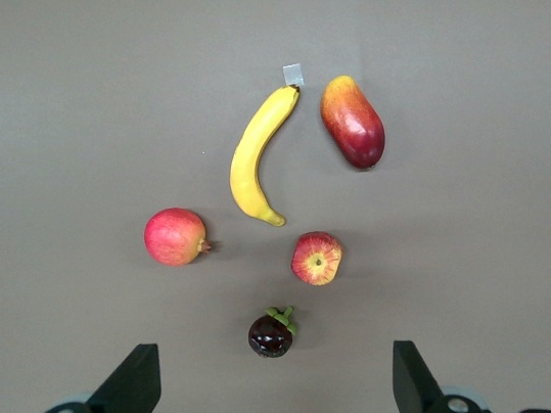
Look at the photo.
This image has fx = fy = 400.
- how wide the apple at (x=317, y=253) is?
A: 5.8 cm
B: 2.7 cm
C: 1.8 cm
D: 3.9 cm
- A
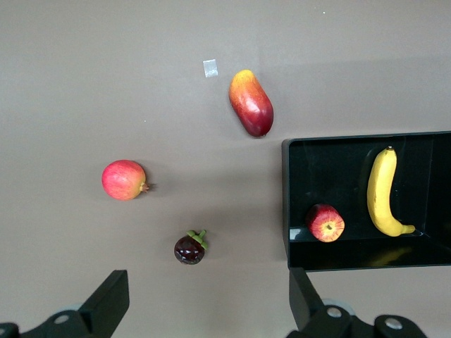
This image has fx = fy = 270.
- how wide the red apple at (x=325, y=222) is?
A: 12.6 cm
B: 7.3 cm
- B
